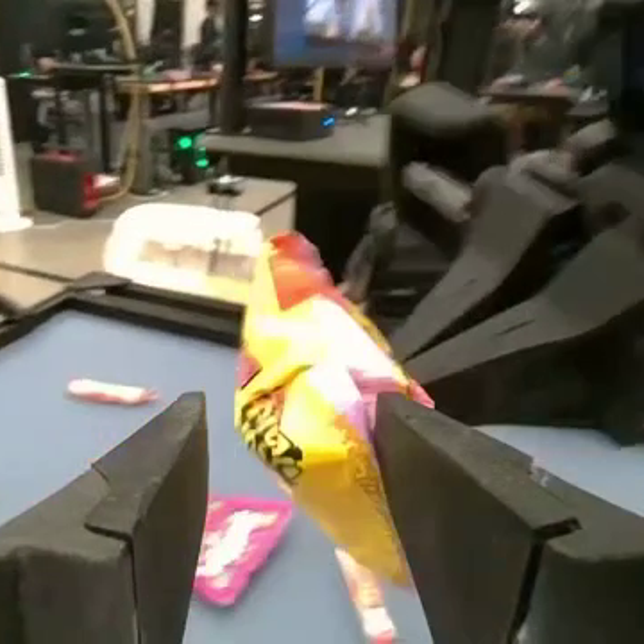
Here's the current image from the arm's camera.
Would a 2.4 centimetres advance of the TCP along its approach vector fall short of the yellow candy packet at pixel (319, 367)? Return a boolean.
Answer: false
The magenta packet at pixel (247, 521): lateral and vertical shift needed to align the TCP? Round it. Use a full sentence.
Answer: To center the magenta packet at pixel (247, 521) on the tool axis, the gripper moves 1 centimetre left and 19 centimetres down.
how far ahead along the gripper direction is the magenta packet at pixel (247, 521)
Round it. Use a full sentence.
Answer: To be level with the magenta packet at pixel (247, 521), the gripper must still advance 22 centimetres.
